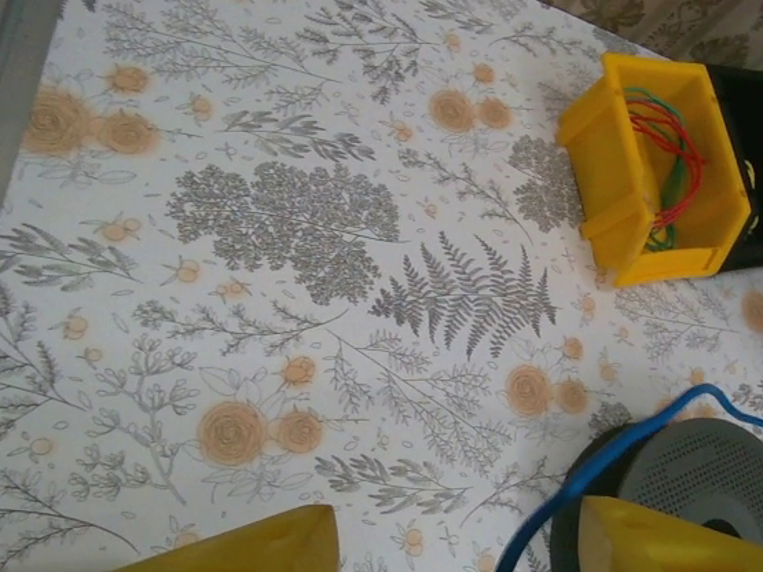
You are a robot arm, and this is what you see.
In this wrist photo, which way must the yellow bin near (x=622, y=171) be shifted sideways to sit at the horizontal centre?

Left.

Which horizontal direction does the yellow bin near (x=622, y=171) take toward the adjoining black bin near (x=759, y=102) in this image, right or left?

Right.

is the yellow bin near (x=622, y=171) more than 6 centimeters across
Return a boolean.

True

